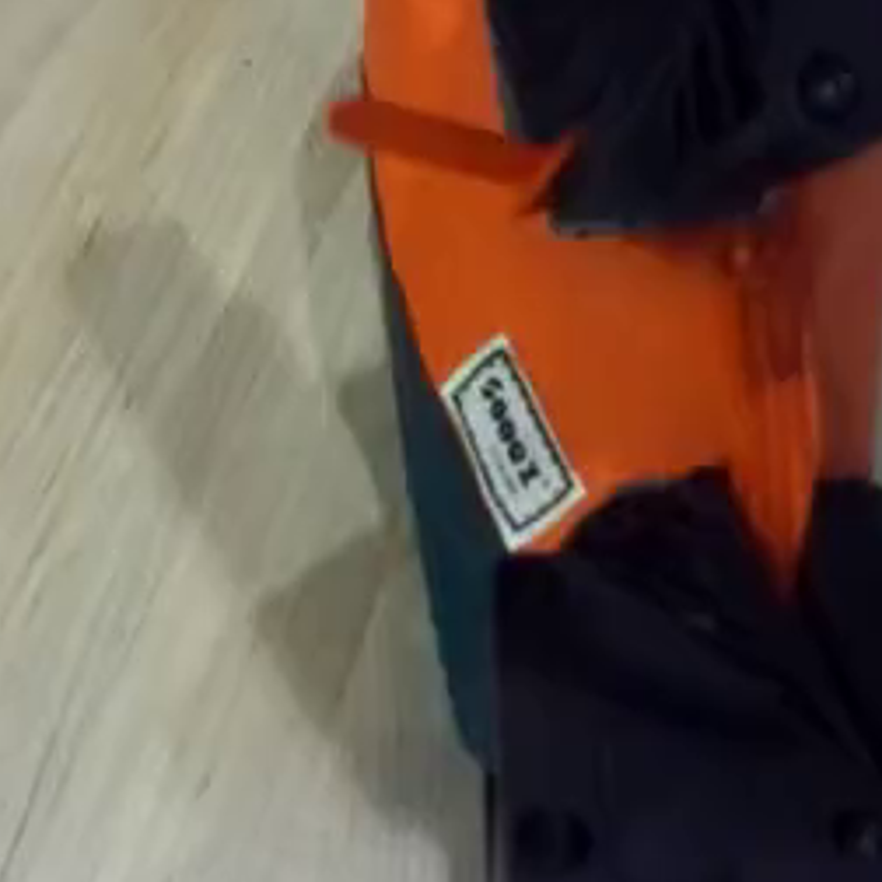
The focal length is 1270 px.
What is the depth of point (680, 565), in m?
0.170
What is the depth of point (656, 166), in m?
0.165
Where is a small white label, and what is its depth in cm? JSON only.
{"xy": [526, 477], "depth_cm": 20.9}
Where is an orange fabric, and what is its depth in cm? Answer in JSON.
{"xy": [652, 323], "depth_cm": 19.4}
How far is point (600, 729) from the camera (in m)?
0.138
